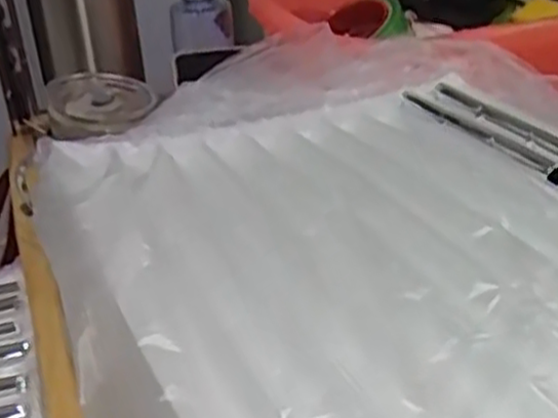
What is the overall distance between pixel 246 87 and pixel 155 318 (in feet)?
0.780

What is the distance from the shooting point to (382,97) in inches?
22.25

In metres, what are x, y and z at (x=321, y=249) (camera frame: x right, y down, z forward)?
(0.021, 0.020, 0.381)

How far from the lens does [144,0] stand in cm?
70.0

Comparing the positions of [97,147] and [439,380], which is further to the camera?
[97,147]

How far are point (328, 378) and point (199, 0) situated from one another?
467 millimetres

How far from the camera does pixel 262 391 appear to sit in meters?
0.292

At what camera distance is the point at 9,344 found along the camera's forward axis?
57.4cm

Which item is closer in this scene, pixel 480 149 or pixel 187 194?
pixel 187 194

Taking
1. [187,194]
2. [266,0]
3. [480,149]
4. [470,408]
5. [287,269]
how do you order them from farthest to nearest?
1. [266,0]
2. [480,149]
3. [187,194]
4. [287,269]
5. [470,408]

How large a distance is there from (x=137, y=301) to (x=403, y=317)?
11.7 cm

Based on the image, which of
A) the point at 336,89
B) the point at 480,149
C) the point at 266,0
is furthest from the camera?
the point at 266,0

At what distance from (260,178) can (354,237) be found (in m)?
0.104

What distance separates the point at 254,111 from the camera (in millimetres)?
537

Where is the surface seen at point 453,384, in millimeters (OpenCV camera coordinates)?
(64, 64, 283)

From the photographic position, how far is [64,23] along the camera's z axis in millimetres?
655

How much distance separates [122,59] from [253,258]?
1.272 ft

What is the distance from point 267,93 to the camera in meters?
0.537

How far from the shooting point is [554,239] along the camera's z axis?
38.3 centimetres

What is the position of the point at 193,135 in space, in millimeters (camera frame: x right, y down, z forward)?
(-58, -49, 513)

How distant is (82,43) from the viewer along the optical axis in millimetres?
674

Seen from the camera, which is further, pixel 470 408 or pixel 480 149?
pixel 480 149
